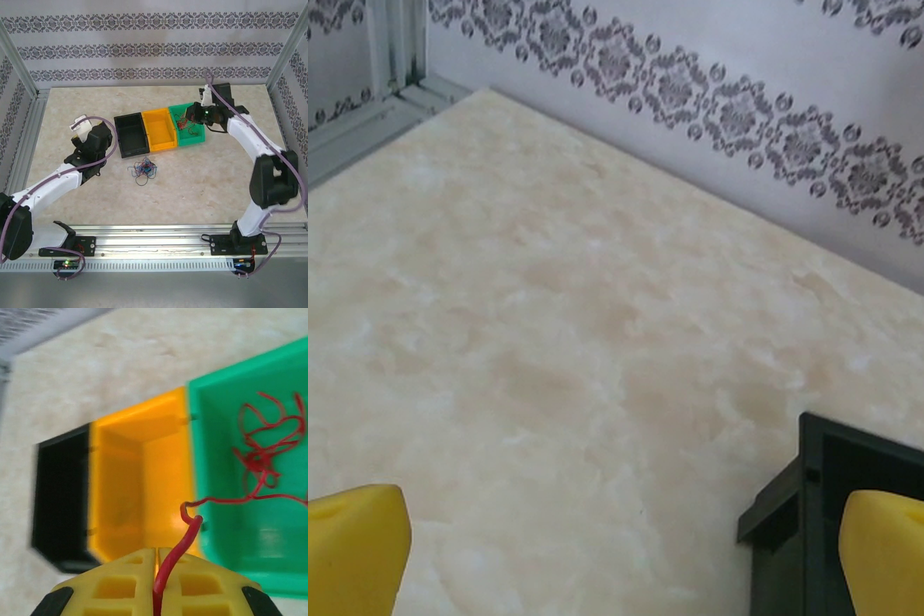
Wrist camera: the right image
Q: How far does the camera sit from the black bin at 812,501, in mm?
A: Around 233 mm
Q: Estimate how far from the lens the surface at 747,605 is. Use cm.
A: Around 27.6 cm
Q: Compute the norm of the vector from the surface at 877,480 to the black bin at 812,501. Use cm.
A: Around 6.0 cm
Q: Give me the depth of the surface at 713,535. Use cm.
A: Around 29.6 cm
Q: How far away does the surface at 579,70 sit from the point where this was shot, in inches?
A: Around 19.8 in
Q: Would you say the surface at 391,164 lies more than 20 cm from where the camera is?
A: Yes
